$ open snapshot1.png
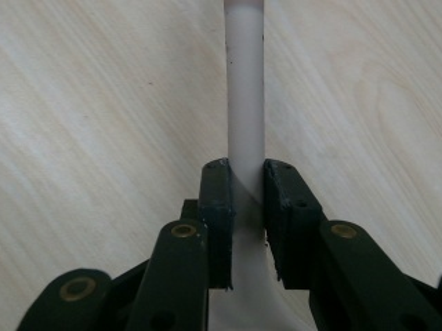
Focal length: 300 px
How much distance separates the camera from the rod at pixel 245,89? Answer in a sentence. That's 0.093 m.
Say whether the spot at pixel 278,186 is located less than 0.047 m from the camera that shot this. No
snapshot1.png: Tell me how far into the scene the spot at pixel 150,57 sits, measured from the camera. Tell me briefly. Maybe 0.151 m.
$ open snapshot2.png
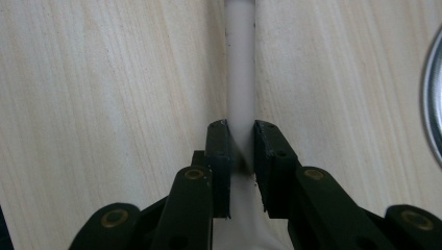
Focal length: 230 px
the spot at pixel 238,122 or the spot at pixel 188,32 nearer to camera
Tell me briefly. Looks like the spot at pixel 238,122.
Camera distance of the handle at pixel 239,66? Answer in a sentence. It's about 0.094 m away.
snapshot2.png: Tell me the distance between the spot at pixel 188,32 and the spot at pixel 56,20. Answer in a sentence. They're about 0.069 m apart.
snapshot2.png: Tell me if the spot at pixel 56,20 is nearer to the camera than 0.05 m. No
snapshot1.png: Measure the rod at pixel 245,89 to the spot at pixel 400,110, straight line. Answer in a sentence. I get 0.122 m.
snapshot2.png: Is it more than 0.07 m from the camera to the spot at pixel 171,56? Yes
